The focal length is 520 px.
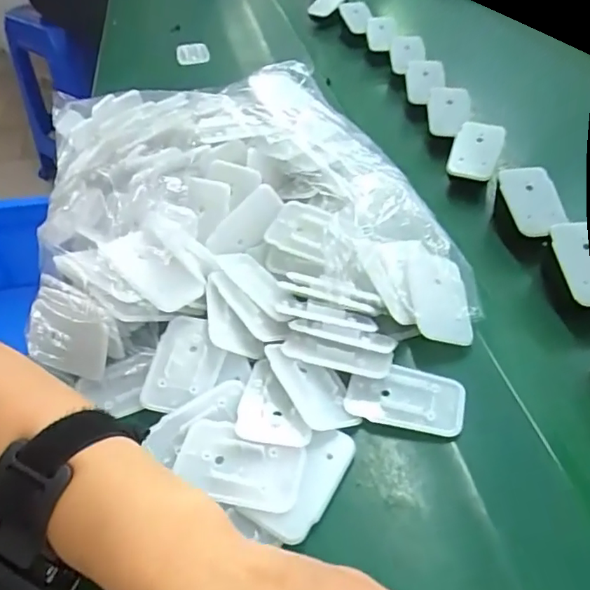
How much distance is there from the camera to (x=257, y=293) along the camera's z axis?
0.364 m

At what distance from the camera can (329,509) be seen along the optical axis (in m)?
0.278

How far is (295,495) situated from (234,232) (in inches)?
7.81

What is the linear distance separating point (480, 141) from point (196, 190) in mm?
256

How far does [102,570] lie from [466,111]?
50.0 centimetres

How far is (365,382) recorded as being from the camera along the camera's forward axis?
327 millimetres

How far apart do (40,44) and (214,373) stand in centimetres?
128.6

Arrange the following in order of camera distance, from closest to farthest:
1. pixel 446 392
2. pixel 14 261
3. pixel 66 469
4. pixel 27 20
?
pixel 66 469 < pixel 446 392 < pixel 14 261 < pixel 27 20

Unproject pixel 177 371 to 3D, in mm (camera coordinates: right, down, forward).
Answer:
(-75, 49, 332)

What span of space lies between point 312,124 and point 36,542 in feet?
1.107

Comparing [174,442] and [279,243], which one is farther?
[279,243]

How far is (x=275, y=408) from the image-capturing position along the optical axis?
1.017 ft

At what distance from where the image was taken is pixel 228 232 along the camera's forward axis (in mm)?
391

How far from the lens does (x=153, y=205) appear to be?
1.120 feet

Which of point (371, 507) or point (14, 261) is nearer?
point (371, 507)

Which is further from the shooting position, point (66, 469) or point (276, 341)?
point (276, 341)

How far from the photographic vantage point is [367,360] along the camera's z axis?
12.77 inches

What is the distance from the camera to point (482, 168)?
1.496 ft

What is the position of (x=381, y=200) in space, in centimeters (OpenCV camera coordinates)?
(6.1, -6.7, 36.6)

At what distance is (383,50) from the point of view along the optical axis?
66.1 cm

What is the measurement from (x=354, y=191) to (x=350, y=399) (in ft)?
0.492

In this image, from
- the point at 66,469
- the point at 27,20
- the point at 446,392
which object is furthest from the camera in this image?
the point at 27,20

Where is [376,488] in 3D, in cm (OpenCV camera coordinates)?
(4.5, 10.6, 28.6)
